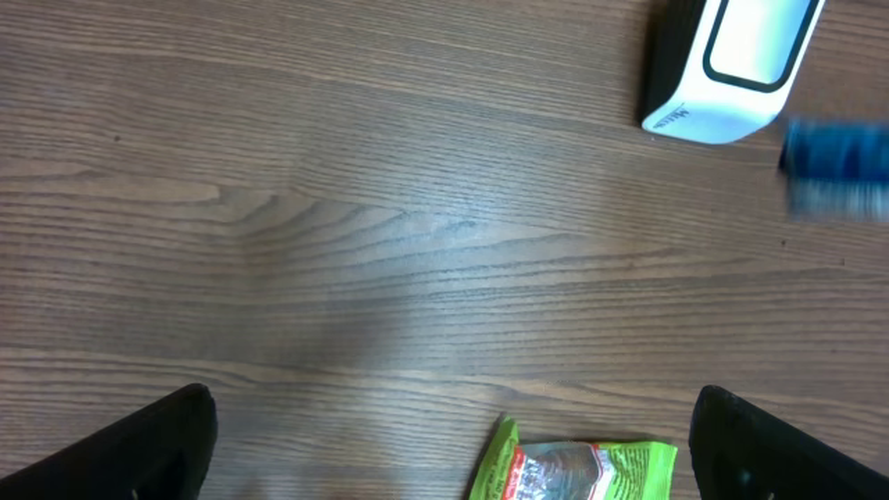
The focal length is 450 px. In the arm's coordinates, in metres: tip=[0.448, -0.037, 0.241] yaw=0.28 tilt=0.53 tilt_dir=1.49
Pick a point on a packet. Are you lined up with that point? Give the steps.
Packet: at (553, 471)
Where the gripper would land: (379, 307)
Offset right in the image ~ 0.139 m
Offset up in the image ~ -0.134 m
Image right, in the arm's axes = (cos(yaw), sin(yaw)) = (cos(0.28), sin(0.28)) = (0.961, 0.276)
Image up, in the arm's axes = (-sin(yaw), cos(yaw)) = (-0.276, 0.961)
Move = offset right * image right + offset up * image up = 0.139 * (0.961, 0.276) + (-0.134) * (-0.276, 0.961) = (0.171, -0.090) m
Goal = tip + move = (0.448, -0.037) + (0.171, -0.090) = (0.619, -0.127) m
Length of the move = sqrt(0.171**2 + (-0.090)**2) = 0.193 m
Lined up (within 0.02 m)? 0.193 >= 0.02, so no
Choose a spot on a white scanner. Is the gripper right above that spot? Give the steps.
White scanner: at (732, 42)
Where the gripper would land: (379, 307)
Offset right in the image ~ 0.240 m
Offset up in the image ~ 0.190 m
Image right, in the arm's axes = (cos(yaw), sin(yaw)) = (cos(0.28), sin(0.28)) = (0.961, 0.276)
Image up, in the arm's axes = (-sin(yaw), cos(yaw)) = (-0.276, 0.961)
Move = offset right * image right + offset up * image up = 0.240 * (0.961, 0.276) + 0.190 * (-0.276, 0.961) = (0.178, 0.249) m
Goal = tip + move = (0.448, -0.037) + (0.178, 0.249) = (0.626, 0.212) m
Length of the move = sqrt(0.178**2 + 0.249**2) = 0.306 m
Lined up (within 0.02 m)? 0.306 >= 0.02, so no
